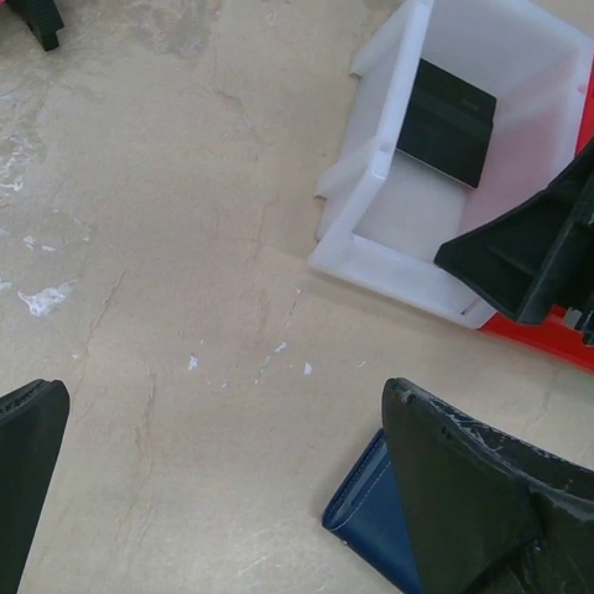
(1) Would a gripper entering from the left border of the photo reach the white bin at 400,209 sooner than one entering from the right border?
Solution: no
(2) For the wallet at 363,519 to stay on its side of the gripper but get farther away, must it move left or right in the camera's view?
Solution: right
